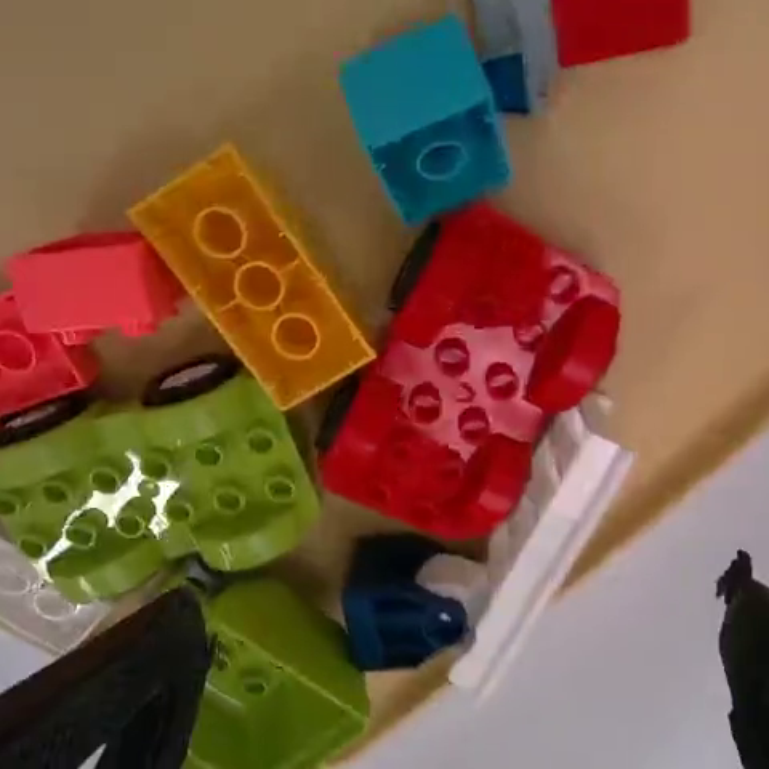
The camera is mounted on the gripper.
end effector line-up move for the orange block at (257, 281):
Left: 55mm, up: 26mm
the red wheeled block at (457, 385) separation from fingertips:
90mm
fingertips to the green wheeled block at (146, 483) along approach axis:
84mm
the green wheeled block at (146, 483) offset left or right of the fingertips:
Left: 94mm
camera-to-orange block at (257, 281) distance:
166mm
